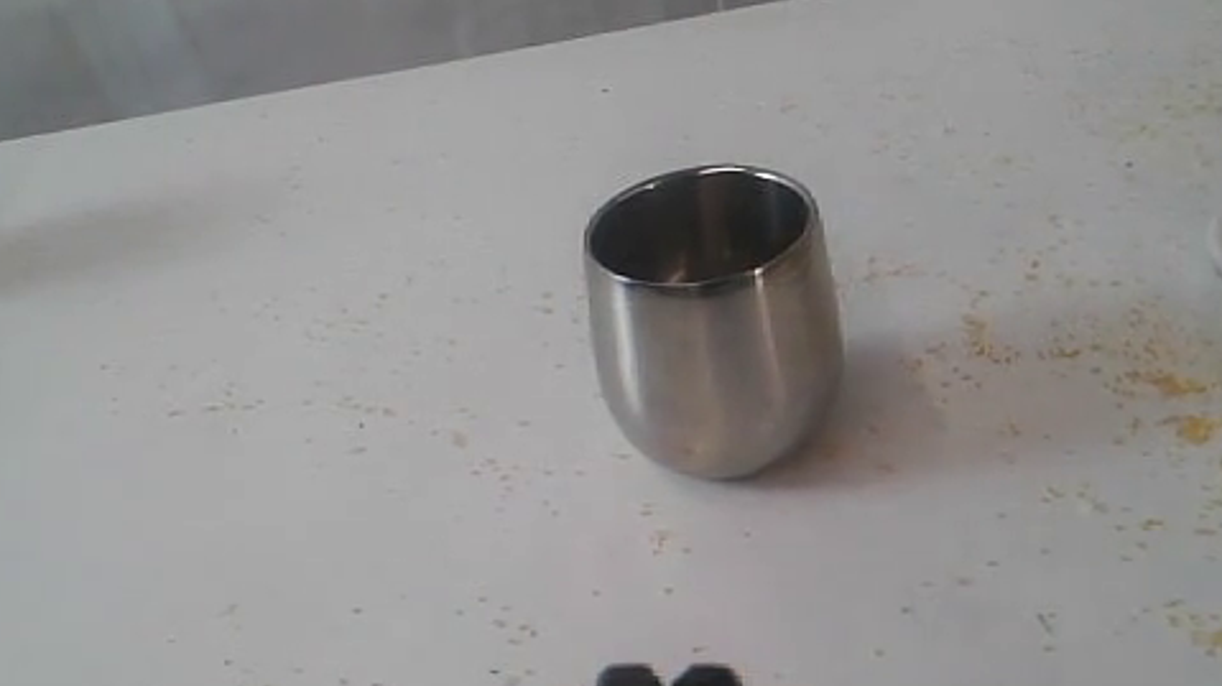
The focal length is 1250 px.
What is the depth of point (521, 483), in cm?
38.9
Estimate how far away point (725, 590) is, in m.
0.339
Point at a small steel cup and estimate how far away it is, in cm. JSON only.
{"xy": [690, 320], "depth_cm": 33.0}
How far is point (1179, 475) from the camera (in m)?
0.349
